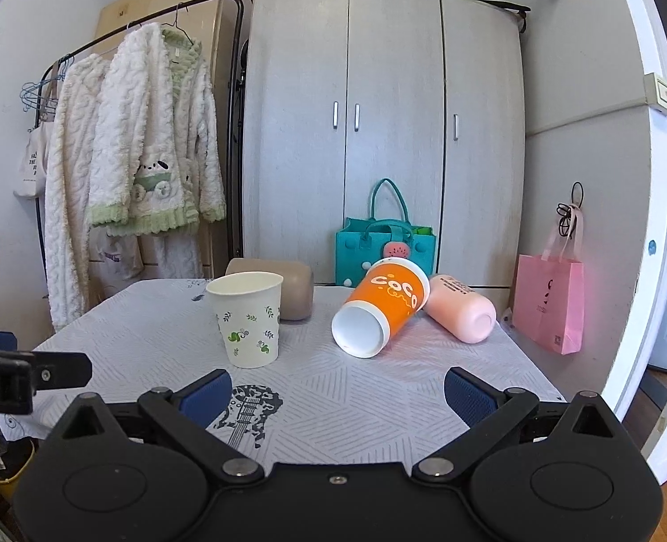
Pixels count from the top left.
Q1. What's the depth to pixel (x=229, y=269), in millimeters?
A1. 383 millimeters

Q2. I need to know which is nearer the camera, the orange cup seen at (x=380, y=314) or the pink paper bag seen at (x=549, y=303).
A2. The orange cup

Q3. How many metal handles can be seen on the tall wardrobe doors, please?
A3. Three handles

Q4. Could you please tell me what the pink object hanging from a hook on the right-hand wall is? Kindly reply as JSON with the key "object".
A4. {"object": "bag"}

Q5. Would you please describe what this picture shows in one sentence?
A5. A black gripper faces a table with a patterned white cover holding several cups and cylindrical containers, with a teal bag, a pale wardrobe, hanging fluffy clothes and a pink bag around it.

